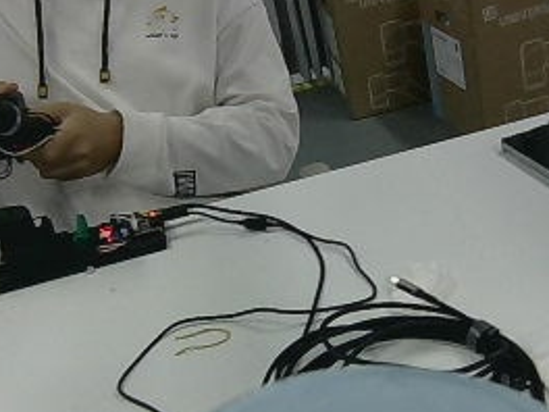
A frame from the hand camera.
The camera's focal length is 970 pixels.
- camera range to the point at [431, 53]: 2.9 m
- depth of the point at [25, 3]: 1.4 m
- depth to the point at [364, 38]: 3.0 m
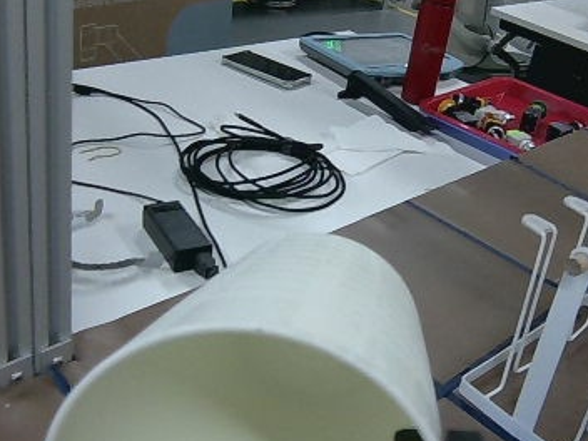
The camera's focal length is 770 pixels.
- camera range to the point at [248, 207]: 1.0 m
- depth of the point at [263, 234]: 1.0 m
- depth to the point at [271, 216]: 1.0 m
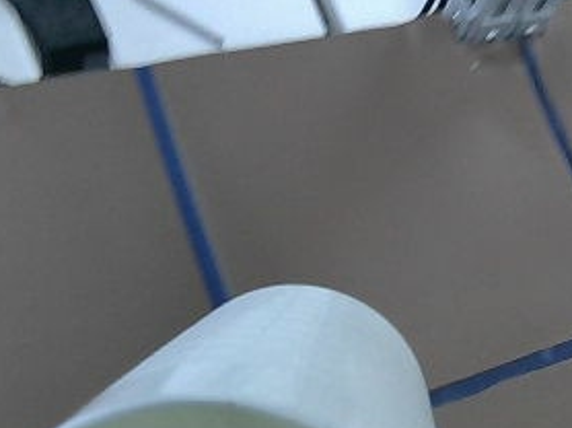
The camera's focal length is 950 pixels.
- camera range to the point at [315, 77]: 0.6 m
- depth of the point at [165, 40]: 0.7 m
- depth to the point at [540, 260]: 0.6 m
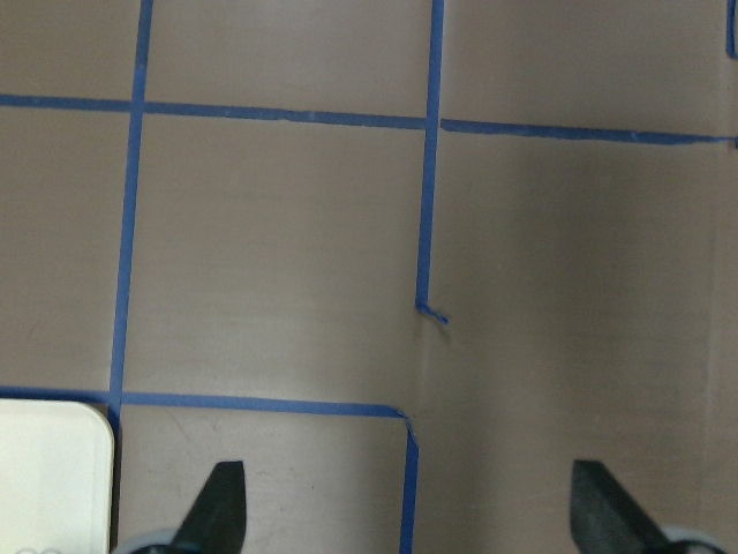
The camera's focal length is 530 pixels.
- camera range to the point at [135, 207]: 0.4 m
- depth of the point at [356, 465]: 0.4 m
- depth to the point at [714, 281]: 0.4 m
